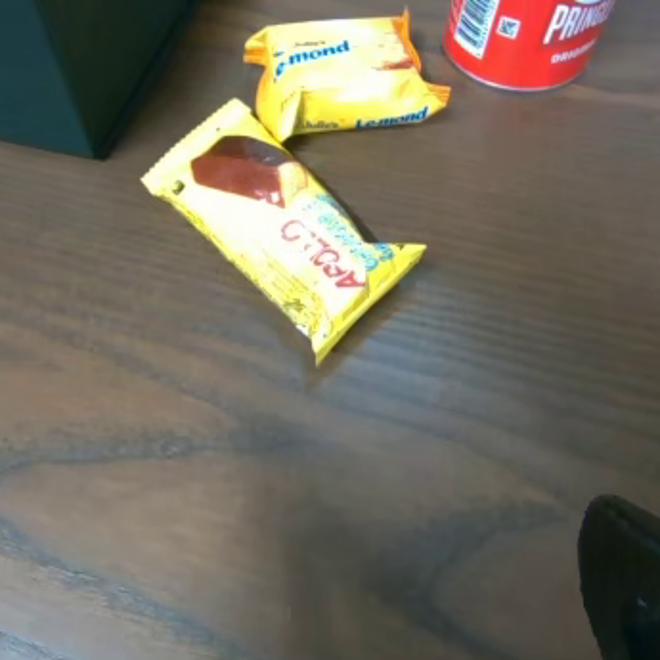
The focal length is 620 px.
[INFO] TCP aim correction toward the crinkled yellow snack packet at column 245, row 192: left: 10 millimetres and up: 20 millimetres
